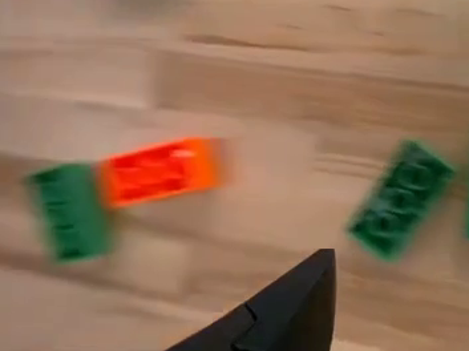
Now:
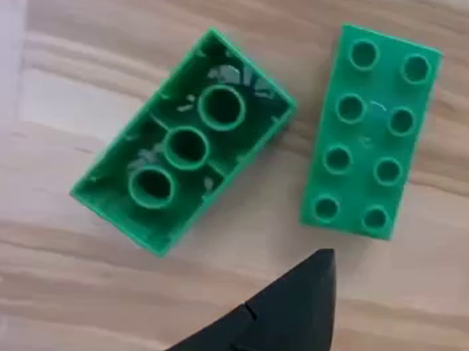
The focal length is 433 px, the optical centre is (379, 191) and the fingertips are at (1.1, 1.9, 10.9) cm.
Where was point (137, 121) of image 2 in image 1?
[373, 192]
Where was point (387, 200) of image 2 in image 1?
out of view
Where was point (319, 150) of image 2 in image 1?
out of view
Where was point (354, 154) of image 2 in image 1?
out of view
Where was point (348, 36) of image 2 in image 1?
out of view
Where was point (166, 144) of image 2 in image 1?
[393, 199]
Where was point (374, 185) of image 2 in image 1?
out of view
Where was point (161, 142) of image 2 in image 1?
[390, 199]
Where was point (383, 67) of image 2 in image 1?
out of view
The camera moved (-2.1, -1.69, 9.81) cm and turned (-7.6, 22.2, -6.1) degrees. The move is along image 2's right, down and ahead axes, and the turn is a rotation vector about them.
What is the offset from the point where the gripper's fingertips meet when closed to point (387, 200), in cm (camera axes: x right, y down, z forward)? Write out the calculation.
Same point in image 1: out of view, so can't triangulate
Depth ≈ 13.9 cm
Right of the camera = (x - centre x) × depth / focal length = (387 - 379) × 13.9 / 433 = 0.3 cm
Down from the camera = (y - centre y) × depth / focal length = (200 - 191) × 13.9 / 433 = 0.3 cm
Offset = (right, down, depth) - fingertips = (0.3, 0.3, 13.9) - (1.1, 1.9, 10.9) = (-0.8, -1.6, 3.0) cm
Between the fingers? no
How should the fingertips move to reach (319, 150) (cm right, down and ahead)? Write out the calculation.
Same point in image 1: out of view, so can't triangulate
Depth ≈ 13.3 cm
Right of the camera = (x - centre x) × depth / focal length = (319 - 379) × 13.3 / 433 = -1.8 cm
Down from the camera = (y - centre y) × depth / focal length = (150 - 191) × 13.3 / 433 = -1.3 cm
Offset = (right, down, depth) - fingertips = (-1.8, -1.3, 13.3) - (1.1, 1.9, 10.9) = (-2.9, -3.2, 2.4) cm
Between the fingers? no
